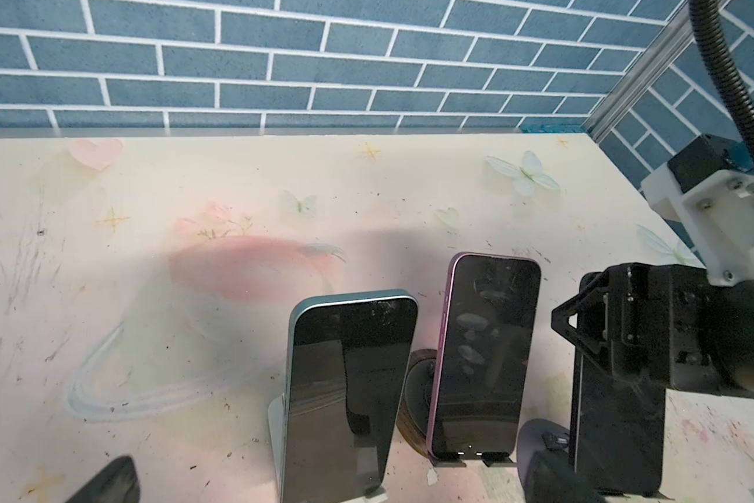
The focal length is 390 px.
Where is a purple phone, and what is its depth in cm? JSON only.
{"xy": [493, 285], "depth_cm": 28.0}
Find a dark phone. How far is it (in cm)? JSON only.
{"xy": [349, 331], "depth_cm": 20.1}
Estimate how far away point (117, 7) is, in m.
0.380
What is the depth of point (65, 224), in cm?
37.0
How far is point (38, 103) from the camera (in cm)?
43.1
